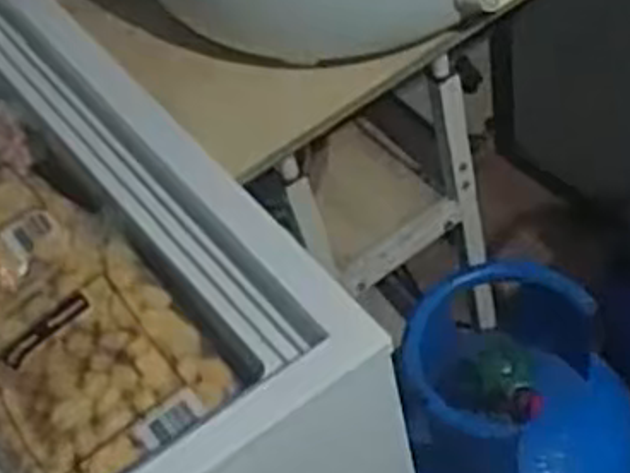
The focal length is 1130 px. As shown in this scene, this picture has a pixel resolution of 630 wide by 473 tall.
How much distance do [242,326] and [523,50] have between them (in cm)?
86.1

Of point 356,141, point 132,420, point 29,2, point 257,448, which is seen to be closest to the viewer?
point 257,448

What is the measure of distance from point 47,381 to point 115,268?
4.29 inches

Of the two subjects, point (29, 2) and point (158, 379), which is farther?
point (29, 2)

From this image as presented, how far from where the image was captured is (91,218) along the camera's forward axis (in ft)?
3.476

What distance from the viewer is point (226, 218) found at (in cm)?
89.5

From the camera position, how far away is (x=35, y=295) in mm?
971

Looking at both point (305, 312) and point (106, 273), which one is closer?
point (305, 312)

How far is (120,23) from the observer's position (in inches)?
45.60

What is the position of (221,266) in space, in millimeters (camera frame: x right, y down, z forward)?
(-72, 24, 906)

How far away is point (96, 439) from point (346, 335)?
0.787 feet

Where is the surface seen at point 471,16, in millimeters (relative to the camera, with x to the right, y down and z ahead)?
(138, -192, 1003)

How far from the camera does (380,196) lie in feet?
4.356

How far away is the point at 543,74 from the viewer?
1585 mm

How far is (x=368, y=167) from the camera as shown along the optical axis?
137.3 centimetres

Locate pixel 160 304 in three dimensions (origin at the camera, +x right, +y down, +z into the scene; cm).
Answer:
(-12.7, 5.7, 95.9)

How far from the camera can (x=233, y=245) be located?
89.2cm

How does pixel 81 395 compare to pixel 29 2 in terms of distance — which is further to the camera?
pixel 29 2

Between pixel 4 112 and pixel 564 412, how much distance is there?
0.613 m

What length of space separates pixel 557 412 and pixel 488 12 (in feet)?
1.313

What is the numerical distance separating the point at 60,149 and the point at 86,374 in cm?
23.9

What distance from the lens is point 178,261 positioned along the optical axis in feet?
3.131

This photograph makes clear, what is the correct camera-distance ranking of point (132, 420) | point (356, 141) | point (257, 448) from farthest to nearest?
point (356, 141)
point (132, 420)
point (257, 448)
